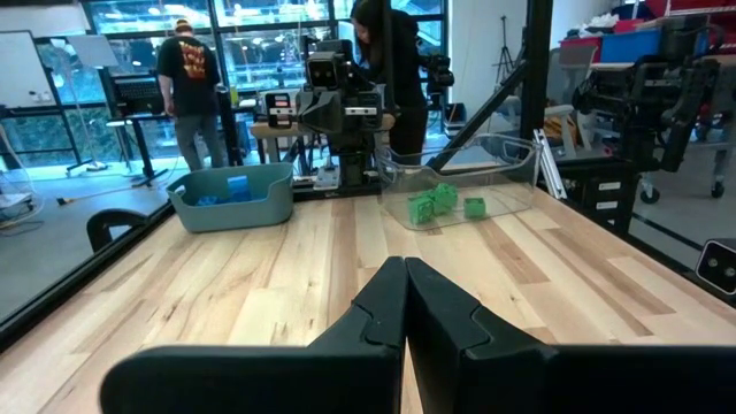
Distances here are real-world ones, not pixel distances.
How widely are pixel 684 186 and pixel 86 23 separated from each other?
4552 mm

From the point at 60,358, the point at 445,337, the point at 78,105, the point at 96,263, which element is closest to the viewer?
the point at 445,337

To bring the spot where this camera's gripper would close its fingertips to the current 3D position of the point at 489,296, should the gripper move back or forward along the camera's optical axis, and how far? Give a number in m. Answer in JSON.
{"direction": "forward", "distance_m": 0.251}

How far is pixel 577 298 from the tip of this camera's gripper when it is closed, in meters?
0.309

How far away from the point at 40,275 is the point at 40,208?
4.325 feet

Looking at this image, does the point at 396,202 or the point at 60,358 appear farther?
the point at 396,202

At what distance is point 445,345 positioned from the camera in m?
0.067

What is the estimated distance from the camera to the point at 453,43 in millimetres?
3277

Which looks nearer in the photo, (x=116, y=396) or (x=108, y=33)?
(x=116, y=396)

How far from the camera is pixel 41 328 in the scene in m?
0.355

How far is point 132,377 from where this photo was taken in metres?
0.035

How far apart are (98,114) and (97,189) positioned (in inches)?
26.14

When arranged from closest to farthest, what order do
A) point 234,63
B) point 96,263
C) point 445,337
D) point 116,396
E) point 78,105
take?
point 116,396 < point 445,337 < point 96,263 < point 234,63 < point 78,105

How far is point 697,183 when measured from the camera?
2.332 metres

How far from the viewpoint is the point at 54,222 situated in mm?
2748

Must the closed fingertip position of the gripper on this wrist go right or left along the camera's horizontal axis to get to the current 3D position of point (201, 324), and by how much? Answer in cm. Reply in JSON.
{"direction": "left", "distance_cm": 16.9}

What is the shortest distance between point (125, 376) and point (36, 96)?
4.254m

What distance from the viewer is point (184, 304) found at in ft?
1.239

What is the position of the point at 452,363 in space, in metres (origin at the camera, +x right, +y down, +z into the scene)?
(0.014, 0.026, 0.064)

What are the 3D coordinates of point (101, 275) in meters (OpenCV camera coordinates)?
(-0.319, 0.077, 0.437)

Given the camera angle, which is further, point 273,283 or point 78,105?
point 78,105

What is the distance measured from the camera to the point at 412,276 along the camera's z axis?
3.56 inches

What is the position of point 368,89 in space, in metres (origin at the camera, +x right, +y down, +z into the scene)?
(-0.004, -0.188, 0.576)

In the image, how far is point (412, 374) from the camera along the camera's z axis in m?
0.284

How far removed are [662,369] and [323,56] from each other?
54.2 centimetres

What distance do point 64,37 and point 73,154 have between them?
991 mm

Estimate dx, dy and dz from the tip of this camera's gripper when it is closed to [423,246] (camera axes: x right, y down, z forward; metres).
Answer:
(0.054, 0.025, 0.346)
